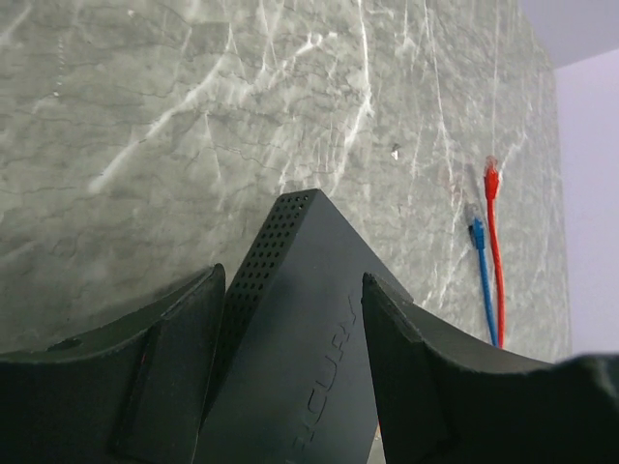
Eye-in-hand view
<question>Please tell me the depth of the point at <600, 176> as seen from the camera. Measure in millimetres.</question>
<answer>679 millimetres</answer>
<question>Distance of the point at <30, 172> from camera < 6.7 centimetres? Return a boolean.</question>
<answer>false</answer>
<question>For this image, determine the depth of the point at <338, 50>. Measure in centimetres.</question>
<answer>22.3 centimetres</answer>
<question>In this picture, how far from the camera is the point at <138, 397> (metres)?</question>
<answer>0.075 metres</answer>
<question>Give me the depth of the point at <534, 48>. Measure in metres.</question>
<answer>0.596 metres</answer>
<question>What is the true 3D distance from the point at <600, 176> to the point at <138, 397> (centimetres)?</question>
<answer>83.8 centimetres</answer>
